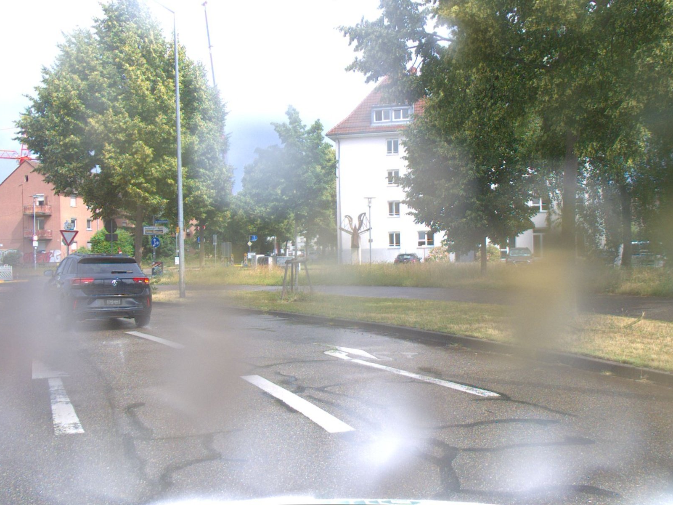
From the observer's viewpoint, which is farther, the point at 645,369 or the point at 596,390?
the point at 645,369

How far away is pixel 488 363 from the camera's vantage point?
934cm

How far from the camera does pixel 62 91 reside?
24860mm

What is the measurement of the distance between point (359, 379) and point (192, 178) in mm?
21552

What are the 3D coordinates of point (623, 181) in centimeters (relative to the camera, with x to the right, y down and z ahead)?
(1082, -255, 2567)

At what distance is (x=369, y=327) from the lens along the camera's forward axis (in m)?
14.1

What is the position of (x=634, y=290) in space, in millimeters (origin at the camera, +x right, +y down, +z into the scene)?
(8304, 1016, 19012)

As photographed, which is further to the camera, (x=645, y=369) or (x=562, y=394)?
(x=645, y=369)

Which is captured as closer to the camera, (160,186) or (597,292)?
(597,292)

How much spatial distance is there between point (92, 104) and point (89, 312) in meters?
14.4

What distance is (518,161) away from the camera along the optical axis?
24.3 m

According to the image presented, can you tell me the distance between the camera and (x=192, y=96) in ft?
89.2

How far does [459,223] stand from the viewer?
25437 mm

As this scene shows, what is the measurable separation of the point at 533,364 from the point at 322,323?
703cm

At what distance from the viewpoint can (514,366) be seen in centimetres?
915

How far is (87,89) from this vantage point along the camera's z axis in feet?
81.9

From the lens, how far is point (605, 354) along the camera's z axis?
908 cm

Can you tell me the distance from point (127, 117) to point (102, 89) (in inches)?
69.9

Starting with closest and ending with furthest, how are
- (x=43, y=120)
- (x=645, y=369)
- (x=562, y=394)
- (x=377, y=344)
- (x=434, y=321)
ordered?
(x=562, y=394) → (x=645, y=369) → (x=377, y=344) → (x=434, y=321) → (x=43, y=120)

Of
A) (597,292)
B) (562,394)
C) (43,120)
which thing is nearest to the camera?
(562,394)

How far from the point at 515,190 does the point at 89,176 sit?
17227mm

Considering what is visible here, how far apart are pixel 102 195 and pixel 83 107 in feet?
21.5

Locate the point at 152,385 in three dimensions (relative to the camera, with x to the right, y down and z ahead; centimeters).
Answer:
(-218, 151, 806)
